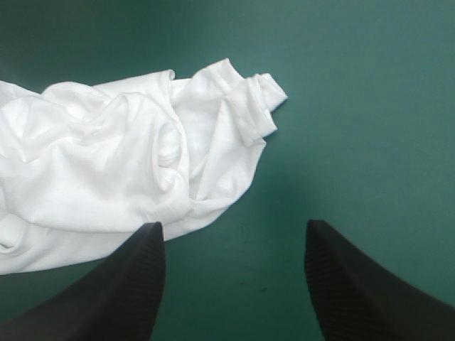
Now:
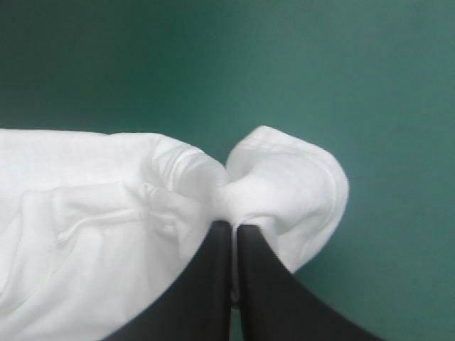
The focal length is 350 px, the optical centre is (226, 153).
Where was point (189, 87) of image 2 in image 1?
out of view
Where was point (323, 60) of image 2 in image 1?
out of view
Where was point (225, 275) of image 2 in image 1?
on the gripper
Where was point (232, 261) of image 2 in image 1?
on the gripper
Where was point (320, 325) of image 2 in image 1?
on the gripper
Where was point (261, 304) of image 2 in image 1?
on the gripper
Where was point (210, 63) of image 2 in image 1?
out of view
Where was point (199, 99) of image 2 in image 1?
out of view
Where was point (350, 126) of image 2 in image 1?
out of view
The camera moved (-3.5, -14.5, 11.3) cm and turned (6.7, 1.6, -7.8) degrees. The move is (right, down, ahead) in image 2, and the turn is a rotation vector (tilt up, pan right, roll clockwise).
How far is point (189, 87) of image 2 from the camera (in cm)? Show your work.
Same point in image 1: out of view, so can't triangulate
Estimated depth ≈ 23.4 cm
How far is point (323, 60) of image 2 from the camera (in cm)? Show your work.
Same point in image 1: out of view, so can't triangulate
Estimated depth ≈ 22.8 cm
